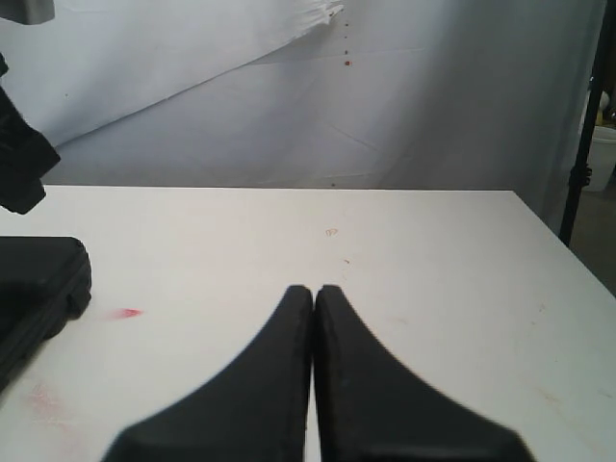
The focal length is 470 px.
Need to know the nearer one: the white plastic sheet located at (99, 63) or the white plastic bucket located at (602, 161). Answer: The white plastic sheet
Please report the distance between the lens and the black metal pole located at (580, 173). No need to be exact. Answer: 94 cm
